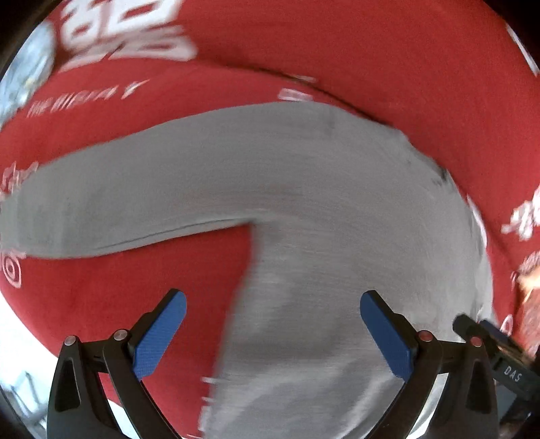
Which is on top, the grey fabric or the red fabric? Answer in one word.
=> Grey
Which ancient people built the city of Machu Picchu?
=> The Inca
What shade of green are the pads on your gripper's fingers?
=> They're blue, not green.
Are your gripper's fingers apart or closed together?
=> Apart
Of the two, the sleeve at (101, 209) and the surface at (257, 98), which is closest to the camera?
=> sleeve at (101, 209)
